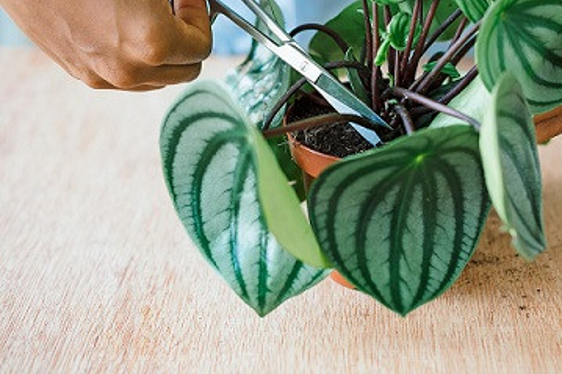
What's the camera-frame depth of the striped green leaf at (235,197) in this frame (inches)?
about 26.0 in
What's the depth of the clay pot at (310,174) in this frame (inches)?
about 28.7 in
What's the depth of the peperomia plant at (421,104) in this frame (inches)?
about 27.8 in
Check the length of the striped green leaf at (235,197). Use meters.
about 0.109 m
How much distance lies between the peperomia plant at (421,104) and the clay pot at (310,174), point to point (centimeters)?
about 7.2 cm
